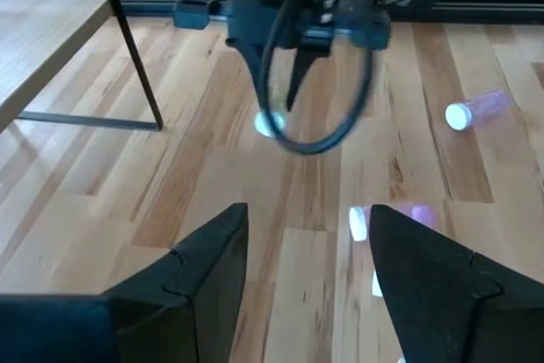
Q: Suppose the white cap at 357,223 stays put and the pink bottle at 469,113 is blown toward it. Would the pink bottle at 469,113 drift to the right in the photo?
A: no
Q: Suppose the pink bottle at 469,113 gets carried past the white cap at 357,223 to its far side. Would it go left or right across the image?
A: left
